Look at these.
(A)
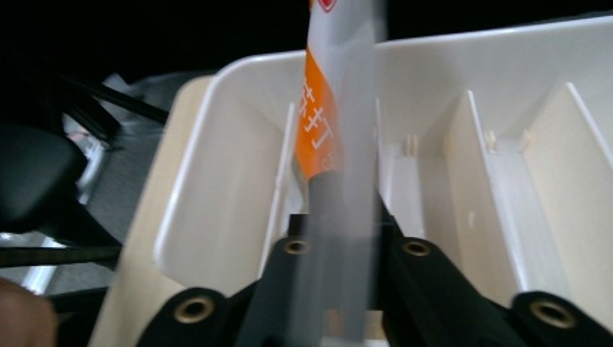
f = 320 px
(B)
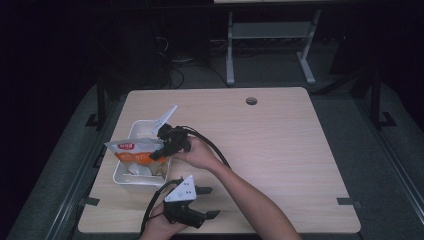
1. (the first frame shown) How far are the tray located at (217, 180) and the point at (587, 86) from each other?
21.3cm
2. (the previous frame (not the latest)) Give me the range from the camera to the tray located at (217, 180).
17.3cm
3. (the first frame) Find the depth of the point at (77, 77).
109.4cm
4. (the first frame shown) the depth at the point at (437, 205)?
21.1cm
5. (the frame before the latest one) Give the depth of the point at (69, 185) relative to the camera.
25.8cm
